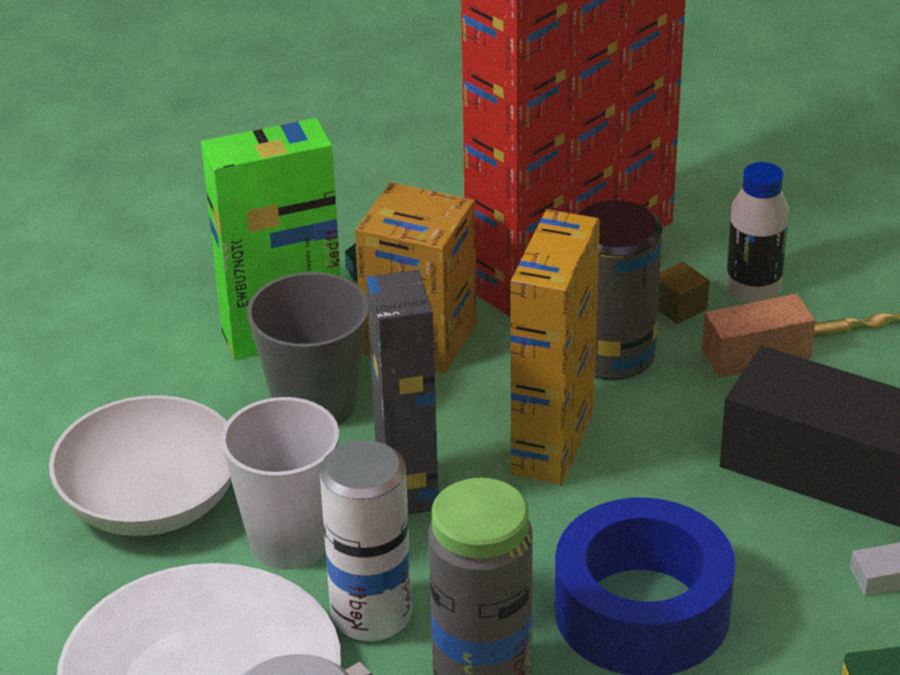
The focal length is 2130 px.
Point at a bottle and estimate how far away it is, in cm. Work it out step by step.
Position in the image: (758, 235)
Endpoints: (752, 301), (764, 161)
Apparent span = √((764 − 752)² + (301 − 161)²) = 141 px
Real span ≈ 11.3 cm
Distance from the camera = focal length × real span ÷ apparent span = 2130 × 11.3 ÷ 141 = 170.7 cm
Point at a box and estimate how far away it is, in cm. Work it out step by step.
Position in the image: (756, 330)
Endpoints: (702, 346), (815, 323)
Apparent span = √((815 − 702)² + (346 − 323)²) = 115 px
Real span ≈ 8.5 cm
Distance from the camera = focal length × real span ÷ apparent span = 2130 × 8.5 ÷ 115 = 157.4 cm
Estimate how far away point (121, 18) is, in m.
2.006
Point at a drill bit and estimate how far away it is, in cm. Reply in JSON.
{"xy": [853, 323], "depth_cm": 161.4}
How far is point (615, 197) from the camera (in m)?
1.657
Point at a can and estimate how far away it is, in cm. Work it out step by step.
Position in the image: (626, 287)
Endpoints: (617, 200), (637, 375)
Apparent span = √((637 − 617)² + (375 − 200)²) = 176 px
Real span ≈ 13.2 cm
Distance from the camera = focal length × real span ÷ apparent span = 2130 × 13.2 ÷ 176 = 159.8 cm
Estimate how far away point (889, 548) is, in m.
1.412
